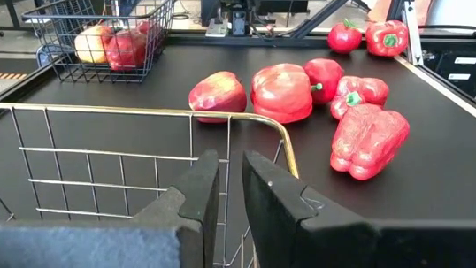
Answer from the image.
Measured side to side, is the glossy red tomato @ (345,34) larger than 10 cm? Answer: no
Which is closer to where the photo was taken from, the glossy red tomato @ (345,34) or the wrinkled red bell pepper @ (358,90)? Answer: the wrinkled red bell pepper
